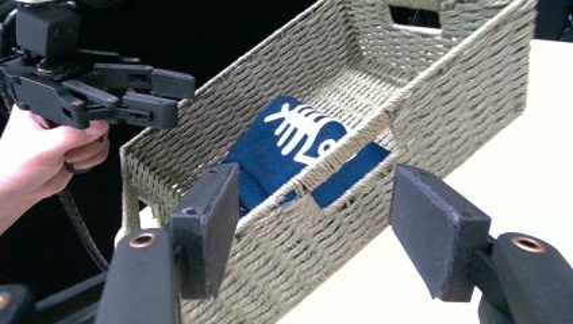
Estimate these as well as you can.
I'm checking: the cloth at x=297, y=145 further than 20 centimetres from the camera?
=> Yes.
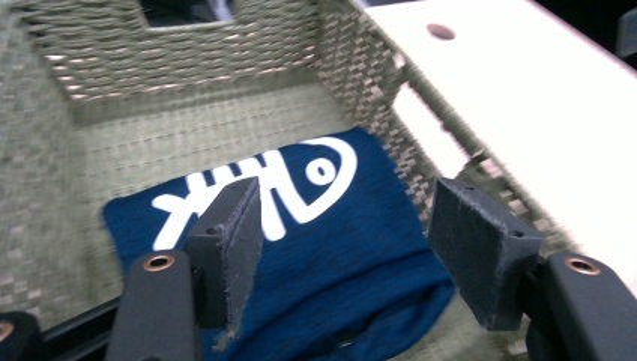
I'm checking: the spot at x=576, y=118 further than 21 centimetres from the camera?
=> Yes.
